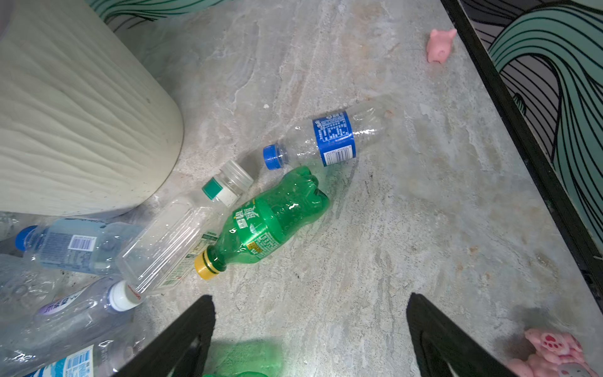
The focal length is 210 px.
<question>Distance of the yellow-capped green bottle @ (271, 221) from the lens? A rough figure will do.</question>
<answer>~219 mm.</answer>
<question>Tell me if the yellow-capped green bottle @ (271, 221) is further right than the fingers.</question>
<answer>No.</answer>
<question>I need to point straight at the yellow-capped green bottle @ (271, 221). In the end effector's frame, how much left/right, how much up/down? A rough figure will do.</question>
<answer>Left by 37 mm, then down by 43 mm.</answer>
